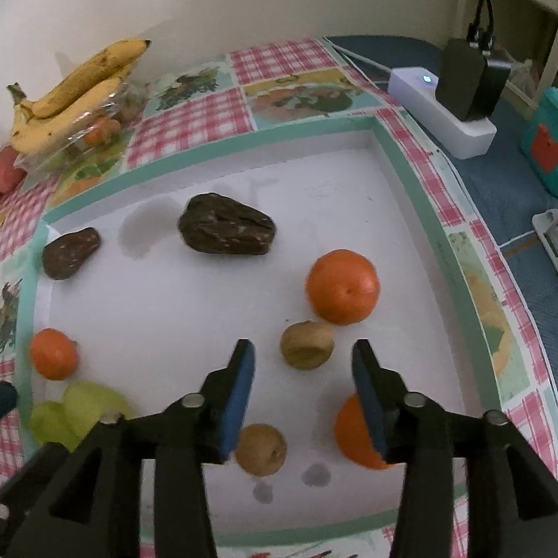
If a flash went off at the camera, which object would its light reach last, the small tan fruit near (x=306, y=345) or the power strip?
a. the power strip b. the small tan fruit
a.
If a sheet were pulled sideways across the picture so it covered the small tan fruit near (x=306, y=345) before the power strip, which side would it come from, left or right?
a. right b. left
b.
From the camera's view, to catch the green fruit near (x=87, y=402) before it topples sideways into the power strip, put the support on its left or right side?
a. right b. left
a.
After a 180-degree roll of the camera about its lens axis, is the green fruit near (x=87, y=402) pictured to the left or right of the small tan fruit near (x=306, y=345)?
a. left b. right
b.
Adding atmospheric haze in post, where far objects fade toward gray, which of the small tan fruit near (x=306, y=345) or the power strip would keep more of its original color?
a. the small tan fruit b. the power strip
a.
